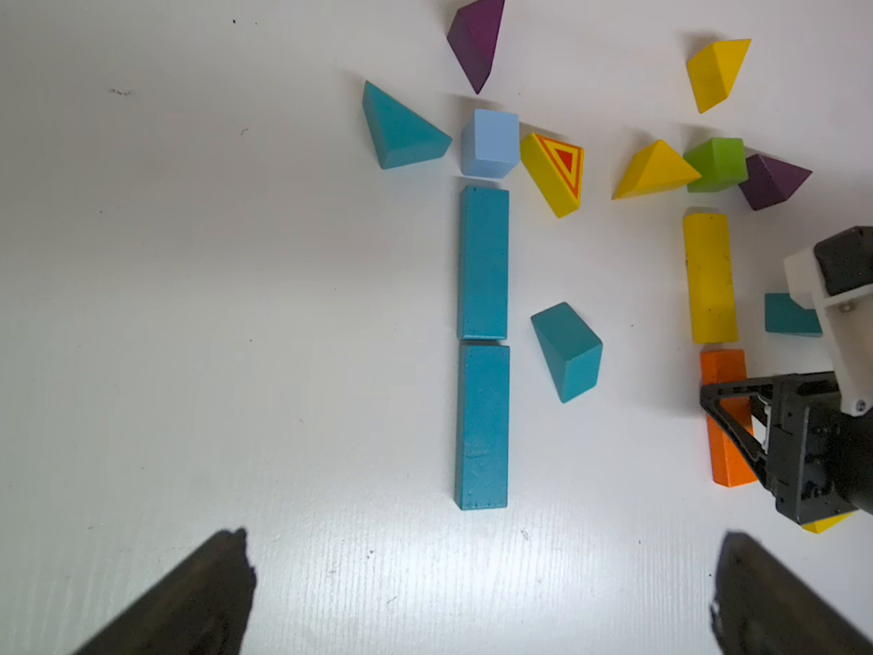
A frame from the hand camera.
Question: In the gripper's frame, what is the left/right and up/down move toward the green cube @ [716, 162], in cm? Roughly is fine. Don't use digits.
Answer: Seventeen centimetres right; one centimetre up.

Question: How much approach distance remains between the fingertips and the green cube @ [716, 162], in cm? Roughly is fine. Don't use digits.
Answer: Twenty-eight centimetres.

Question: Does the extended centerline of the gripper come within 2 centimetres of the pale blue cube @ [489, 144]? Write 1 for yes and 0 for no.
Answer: 0

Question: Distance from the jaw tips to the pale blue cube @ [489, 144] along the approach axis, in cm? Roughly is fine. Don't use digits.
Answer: Twenty-three centimetres.

